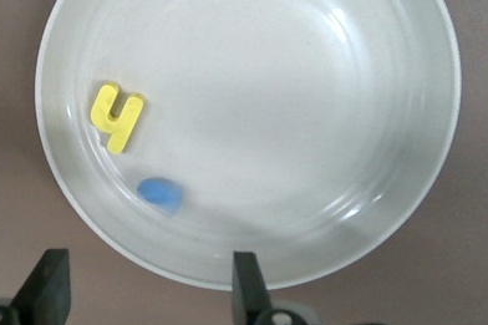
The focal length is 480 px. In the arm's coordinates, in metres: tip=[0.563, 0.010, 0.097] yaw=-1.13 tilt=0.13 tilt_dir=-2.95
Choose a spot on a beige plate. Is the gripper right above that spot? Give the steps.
Beige plate: at (306, 74)
Going straight down, the gripper lands at: (168, 169)
Error right in the image ≈ 0.071 m
Error up in the image ≈ 0.052 m
Image right, in the arm's axes = (cos(yaw), sin(yaw)) = (cos(-1.13), sin(-1.13)) = (0.427, -0.904)
Image up, in the arm's axes = (-sin(yaw), cos(yaw)) = (0.904, 0.427)
Move = error right × image right + error up × image up = 0.071 × (0.427, -0.904) + 0.052 × (0.904, 0.427) = (0.077, -0.042) m
New position = tip + move = (0.563, 0.010) + (0.077, -0.042) = (0.640, -0.032) m
Length of the move = √(0.077² + (-0.042)²) = 0.088 m
Lined up (within 0.02 m)? 0.088 ≥ 0.02, so no
